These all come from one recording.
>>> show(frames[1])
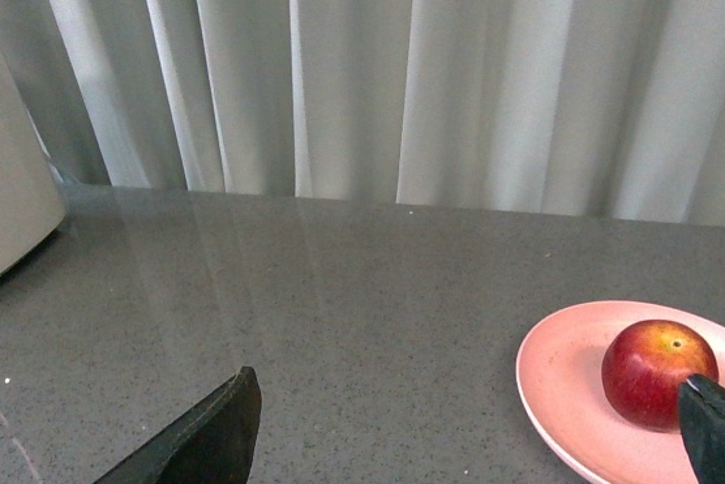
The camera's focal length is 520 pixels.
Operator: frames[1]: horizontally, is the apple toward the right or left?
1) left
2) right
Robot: 2) right
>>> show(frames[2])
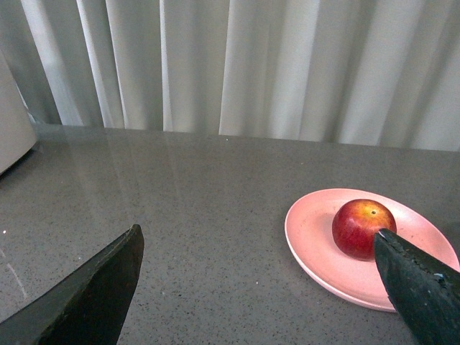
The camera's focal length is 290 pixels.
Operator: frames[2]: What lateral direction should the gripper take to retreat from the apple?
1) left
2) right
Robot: 1) left
